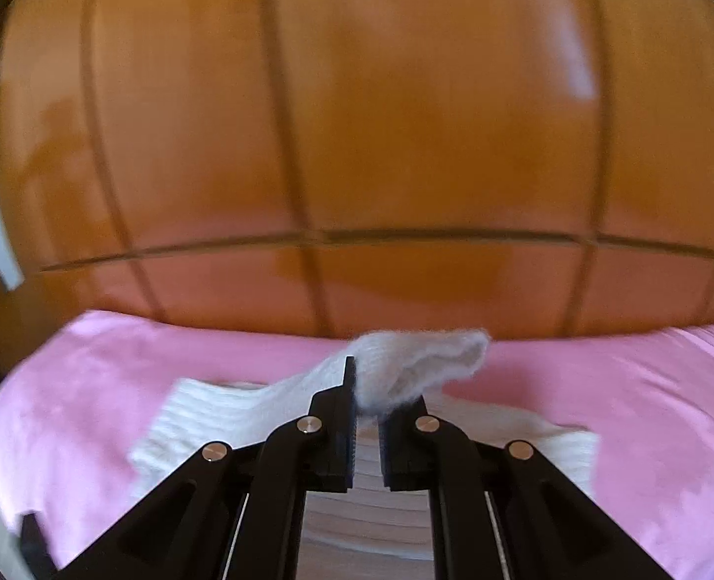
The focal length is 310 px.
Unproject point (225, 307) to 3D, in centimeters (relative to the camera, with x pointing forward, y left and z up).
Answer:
(46.9, 21.7, -2.8)

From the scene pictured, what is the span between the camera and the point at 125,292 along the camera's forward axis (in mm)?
507

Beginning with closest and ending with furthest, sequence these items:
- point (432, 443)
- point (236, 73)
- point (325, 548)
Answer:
1. point (432, 443)
2. point (325, 548)
3. point (236, 73)

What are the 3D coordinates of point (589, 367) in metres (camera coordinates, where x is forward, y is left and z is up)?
(0.293, -0.292, -0.097)

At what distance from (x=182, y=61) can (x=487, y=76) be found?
35.1 cm

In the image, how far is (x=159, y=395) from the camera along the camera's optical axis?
0.337 m

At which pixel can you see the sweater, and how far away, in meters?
(215, 415), 0.276 meters

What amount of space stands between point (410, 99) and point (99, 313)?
73.5cm

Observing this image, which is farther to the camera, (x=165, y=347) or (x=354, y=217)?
(x=165, y=347)

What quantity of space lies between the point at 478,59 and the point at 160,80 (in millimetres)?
377

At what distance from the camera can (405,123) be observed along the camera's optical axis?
277mm

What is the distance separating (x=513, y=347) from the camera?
351 millimetres

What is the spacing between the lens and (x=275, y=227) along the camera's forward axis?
37.4 cm

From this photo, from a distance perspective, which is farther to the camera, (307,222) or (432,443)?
(307,222)

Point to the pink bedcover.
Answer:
[635, 430]

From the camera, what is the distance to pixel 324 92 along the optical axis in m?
0.268

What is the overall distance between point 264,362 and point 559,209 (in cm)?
41.8

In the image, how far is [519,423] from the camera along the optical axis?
9.59 inches

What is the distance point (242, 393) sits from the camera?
293 mm
